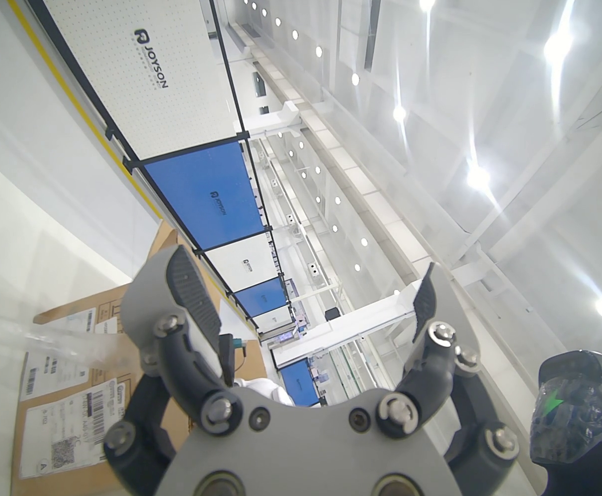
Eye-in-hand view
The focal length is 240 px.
What's the distance from my viewpoint to the spot at (179, 311) (centimetres)?
Answer: Roughly 8 centimeters from the viewpoint.
For this image, determine the depth of the spot at (393, 117). [centimetres]
Answer: 516 centimeters, roughly.
Roughly how much farther back than the spot at (63, 158) is the spot at (110, 67) (centimetres)?
Answer: It's 28 centimeters farther away.
